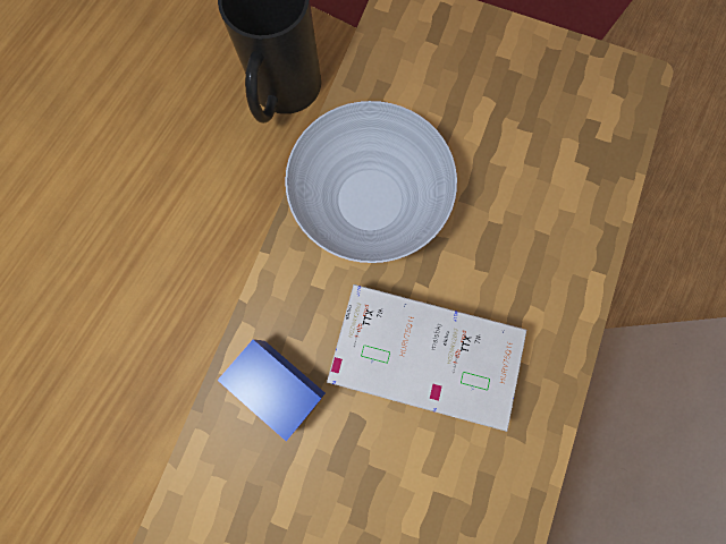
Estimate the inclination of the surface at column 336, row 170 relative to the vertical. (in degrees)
48°
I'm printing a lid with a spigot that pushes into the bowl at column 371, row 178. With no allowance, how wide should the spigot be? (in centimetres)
14.0 cm
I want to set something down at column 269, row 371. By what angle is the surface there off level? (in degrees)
0°
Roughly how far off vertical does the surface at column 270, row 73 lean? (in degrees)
0°
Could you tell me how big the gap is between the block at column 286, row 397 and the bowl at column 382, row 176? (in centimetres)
9.2 cm
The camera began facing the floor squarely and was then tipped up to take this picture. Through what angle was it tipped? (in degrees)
11°
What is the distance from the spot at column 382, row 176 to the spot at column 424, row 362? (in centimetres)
18.1 cm
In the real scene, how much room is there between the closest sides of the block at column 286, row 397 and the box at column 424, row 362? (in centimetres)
1.2 cm
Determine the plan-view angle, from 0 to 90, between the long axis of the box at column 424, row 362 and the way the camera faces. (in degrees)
76°
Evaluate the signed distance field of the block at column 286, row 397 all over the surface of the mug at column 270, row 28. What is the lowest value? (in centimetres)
19.1 cm
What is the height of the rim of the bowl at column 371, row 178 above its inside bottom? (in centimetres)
5.0 cm
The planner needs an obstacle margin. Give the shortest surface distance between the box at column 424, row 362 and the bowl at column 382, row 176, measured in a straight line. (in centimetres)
1.9 cm
